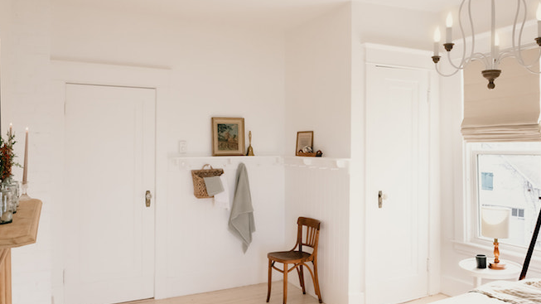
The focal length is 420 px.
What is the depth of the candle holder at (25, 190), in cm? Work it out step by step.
Opposite edges: (23, 179), (27, 200)
True span ≈ 9.6 cm
Apparent span = √((27 - 23)² + (200 - 179)²) = 21 px
Depth = focal length × true span / apparent span = 420 × 9.6 / 21 = 192.0 cm
